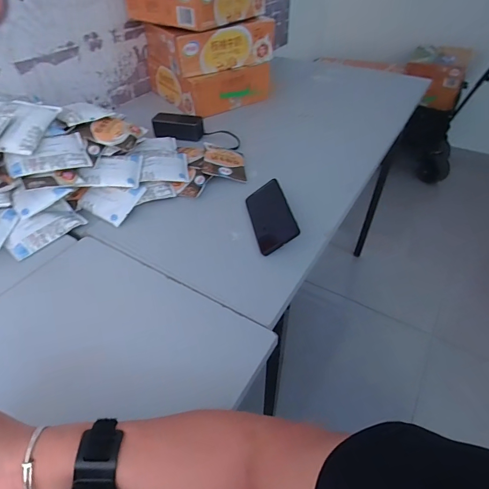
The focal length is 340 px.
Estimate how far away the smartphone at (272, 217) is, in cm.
63.0
